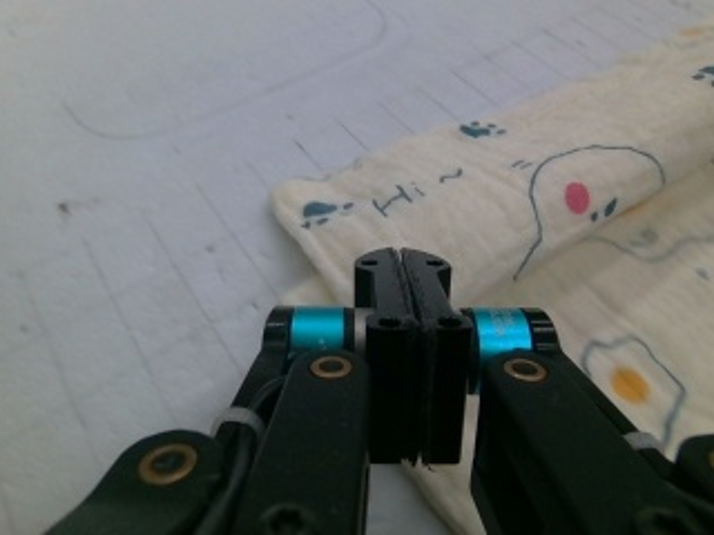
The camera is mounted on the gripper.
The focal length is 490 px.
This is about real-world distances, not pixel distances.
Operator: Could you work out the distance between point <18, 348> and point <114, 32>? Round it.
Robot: About 6 inches.
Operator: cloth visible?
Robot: Yes.
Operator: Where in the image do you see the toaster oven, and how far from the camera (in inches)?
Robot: I don't see the toaster oven anywhere in the frame.
